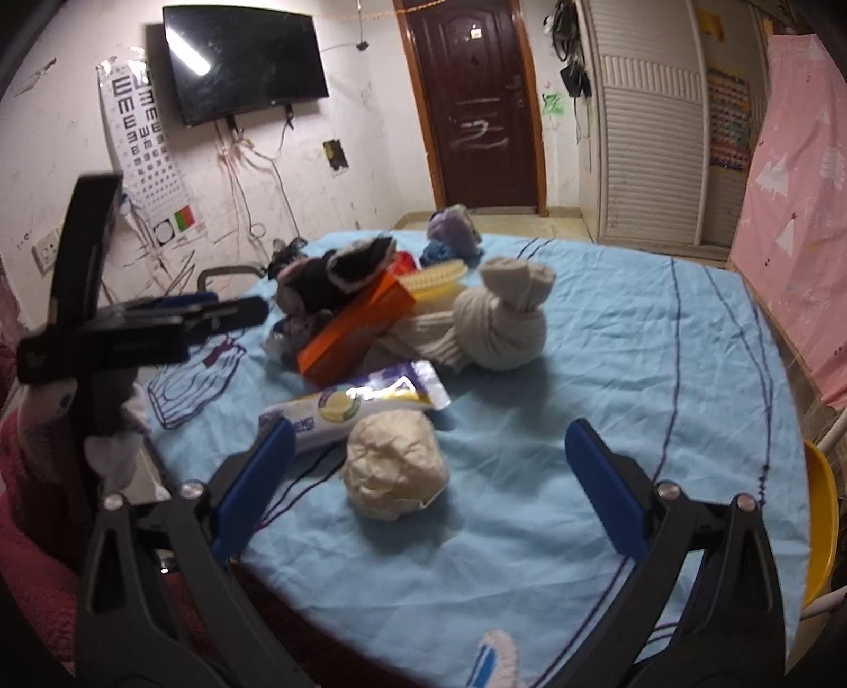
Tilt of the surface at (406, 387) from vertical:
78°
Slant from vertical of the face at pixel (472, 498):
90°
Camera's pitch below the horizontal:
39°
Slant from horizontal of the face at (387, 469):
21°
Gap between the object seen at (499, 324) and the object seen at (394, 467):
45 mm
